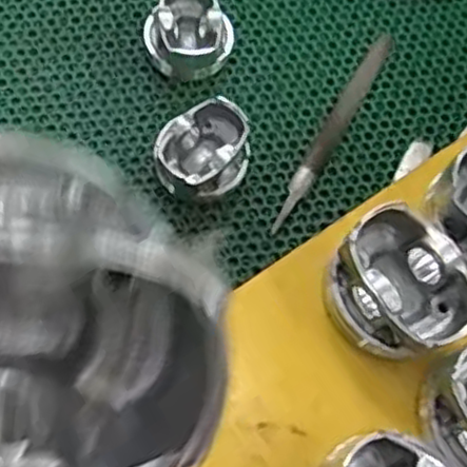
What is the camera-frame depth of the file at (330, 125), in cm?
69.1
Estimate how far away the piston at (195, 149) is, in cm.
64.8
